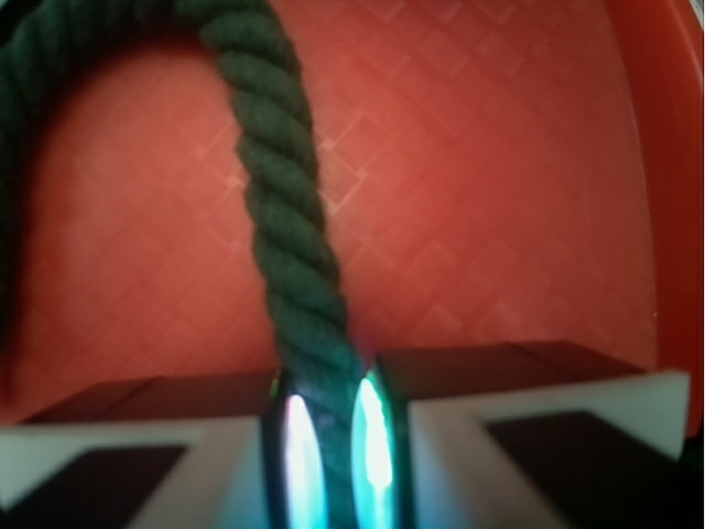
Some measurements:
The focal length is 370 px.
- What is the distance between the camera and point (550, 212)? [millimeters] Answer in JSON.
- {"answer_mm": 80}
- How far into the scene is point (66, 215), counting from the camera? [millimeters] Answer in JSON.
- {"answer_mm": 78}
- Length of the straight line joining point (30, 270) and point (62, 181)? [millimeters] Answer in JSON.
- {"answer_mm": 21}
